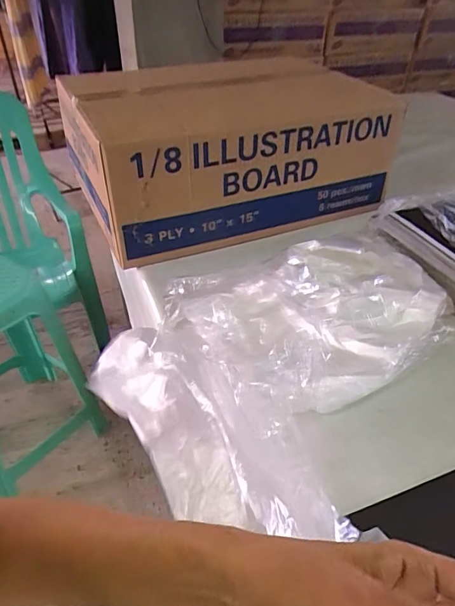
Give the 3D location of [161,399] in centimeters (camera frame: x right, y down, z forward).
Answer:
(-5.4, 7.9, 36.5)

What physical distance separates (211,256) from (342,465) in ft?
1.41

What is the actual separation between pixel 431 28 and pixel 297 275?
1.79 meters

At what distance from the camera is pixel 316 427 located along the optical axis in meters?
0.48

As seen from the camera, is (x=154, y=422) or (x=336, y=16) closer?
(x=154, y=422)

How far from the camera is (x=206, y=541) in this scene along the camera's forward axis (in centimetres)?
24.2

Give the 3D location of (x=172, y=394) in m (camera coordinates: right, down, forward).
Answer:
(-0.045, 0.075, 0.368)

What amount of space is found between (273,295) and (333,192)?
0.31 meters

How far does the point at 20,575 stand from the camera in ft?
0.97

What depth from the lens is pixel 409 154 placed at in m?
1.17

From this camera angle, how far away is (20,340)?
1500mm

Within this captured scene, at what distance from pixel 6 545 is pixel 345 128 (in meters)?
0.72

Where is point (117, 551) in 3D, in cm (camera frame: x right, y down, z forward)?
(-6.5, 14.7, 26.5)

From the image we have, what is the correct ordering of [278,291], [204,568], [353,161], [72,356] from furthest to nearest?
[72,356]
[353,161]
[278,291]
[204,568]

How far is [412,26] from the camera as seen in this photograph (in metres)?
1.78

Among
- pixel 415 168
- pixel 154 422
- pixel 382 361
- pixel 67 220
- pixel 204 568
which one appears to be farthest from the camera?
pixel 67 220

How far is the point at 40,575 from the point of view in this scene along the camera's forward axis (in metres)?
0.29

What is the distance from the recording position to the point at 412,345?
1.824ft

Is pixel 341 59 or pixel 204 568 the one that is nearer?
pixel 204 568

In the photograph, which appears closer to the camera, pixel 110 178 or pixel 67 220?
pixel 110 178

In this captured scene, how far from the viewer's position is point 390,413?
50.5cm

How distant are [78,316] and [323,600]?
6.651ft

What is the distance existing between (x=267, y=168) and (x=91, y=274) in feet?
4.40
